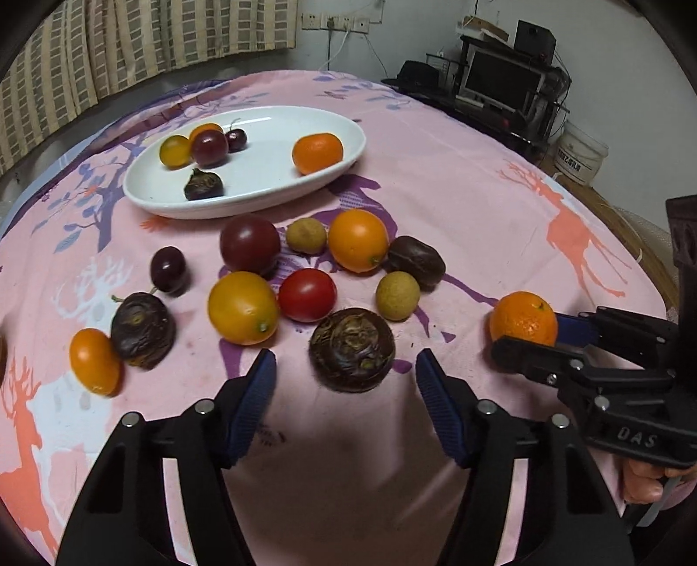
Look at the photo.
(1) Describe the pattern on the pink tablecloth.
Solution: Deer and tree branches with leaves
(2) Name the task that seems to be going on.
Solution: Picking up small fruits and vegetables with grippers
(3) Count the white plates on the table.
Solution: There is one white plate on the table.
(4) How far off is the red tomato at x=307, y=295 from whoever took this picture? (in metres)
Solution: About 0.134 m.
